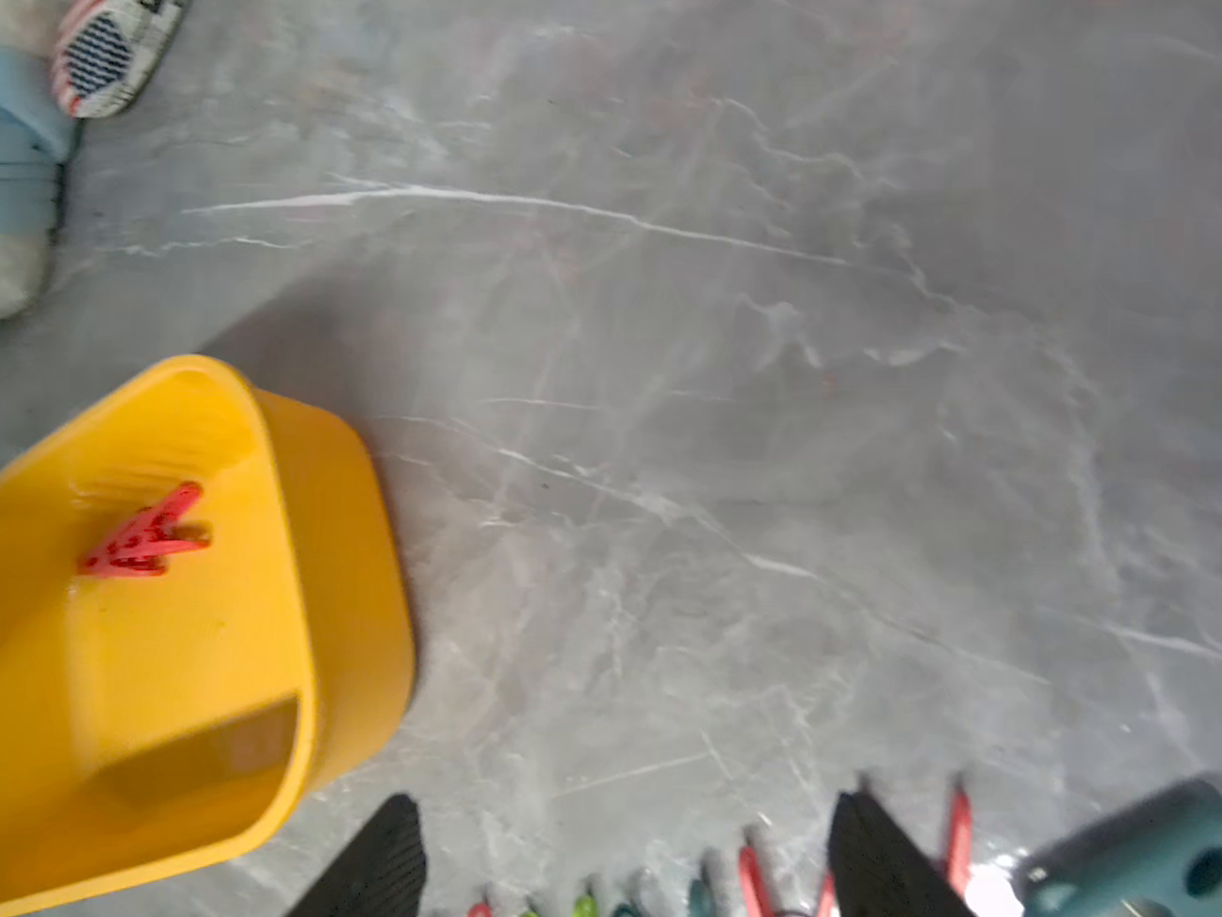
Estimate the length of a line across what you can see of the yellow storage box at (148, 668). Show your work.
Physical size ≈ 17.0 cm
Edges: (84, 413), (199, 866)
Size in the image = √((199 − 84)² + (866 − 413)²) = 467 px
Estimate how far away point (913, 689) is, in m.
0.19
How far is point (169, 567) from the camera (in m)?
0.32
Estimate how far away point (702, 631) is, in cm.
21.7
